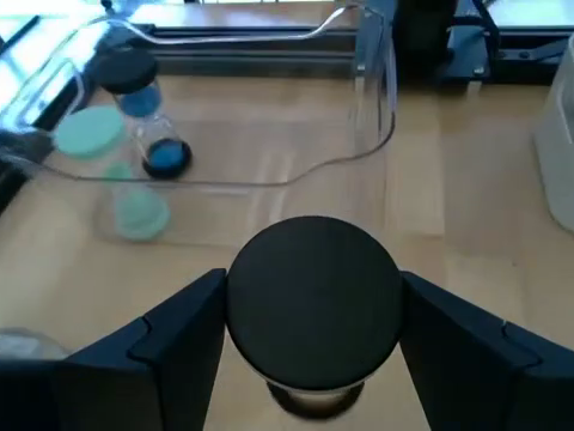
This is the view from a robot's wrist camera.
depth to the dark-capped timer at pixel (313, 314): 9.5 cm
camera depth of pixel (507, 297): 25.6 cm
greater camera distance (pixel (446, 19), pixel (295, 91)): Pixel (295, 91)
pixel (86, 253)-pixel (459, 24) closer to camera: Pixel (86, 253)
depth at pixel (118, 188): 25.4 cm
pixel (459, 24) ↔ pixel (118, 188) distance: 36.7 cm
